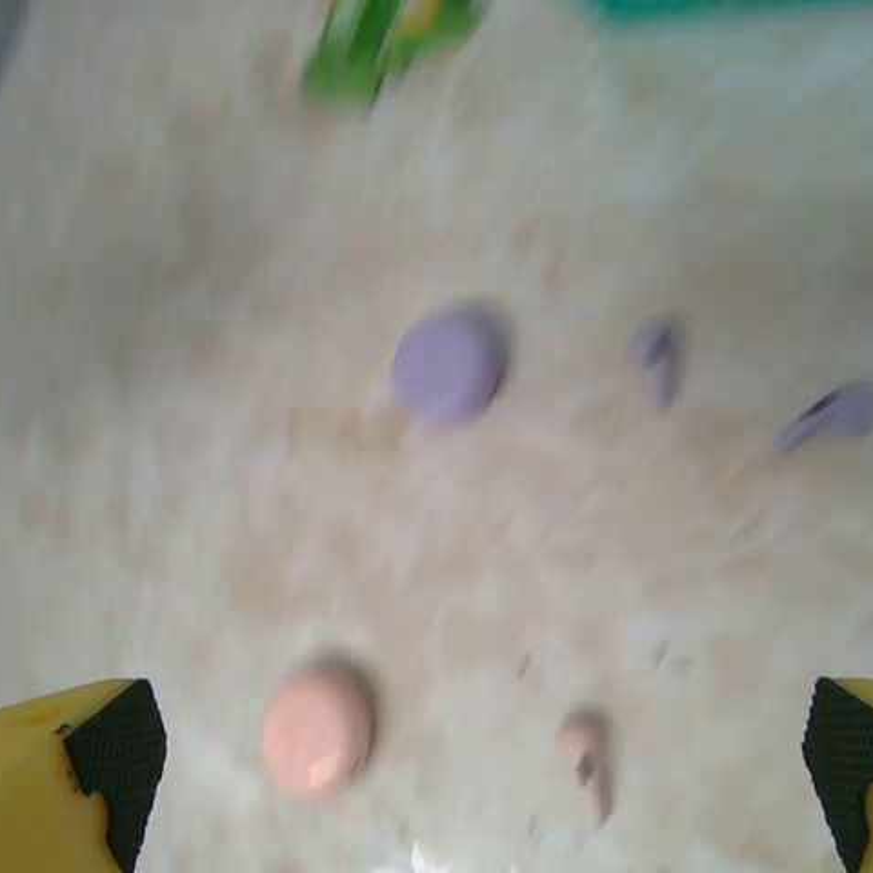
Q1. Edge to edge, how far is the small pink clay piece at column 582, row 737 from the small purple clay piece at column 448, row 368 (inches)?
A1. 4.8 in

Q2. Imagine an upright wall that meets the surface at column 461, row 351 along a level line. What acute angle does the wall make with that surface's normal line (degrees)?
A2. 4 degrees

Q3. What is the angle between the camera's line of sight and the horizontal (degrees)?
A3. 55 degrees

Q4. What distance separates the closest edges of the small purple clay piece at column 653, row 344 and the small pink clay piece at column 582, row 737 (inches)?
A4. 4.5 in

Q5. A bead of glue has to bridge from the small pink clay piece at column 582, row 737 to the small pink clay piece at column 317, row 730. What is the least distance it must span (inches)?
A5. 3.1 in

